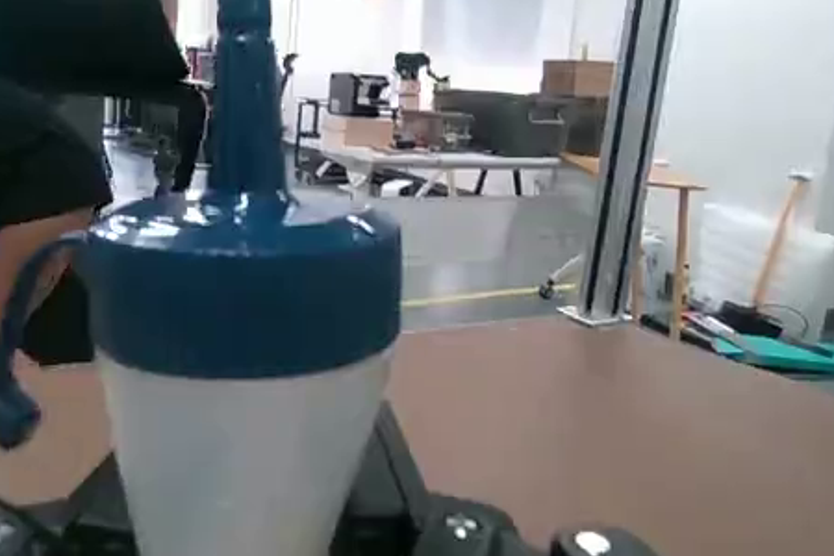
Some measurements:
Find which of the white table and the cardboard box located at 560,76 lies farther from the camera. cardboard box
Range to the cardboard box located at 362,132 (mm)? 2486
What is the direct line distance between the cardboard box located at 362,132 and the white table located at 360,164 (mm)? 196
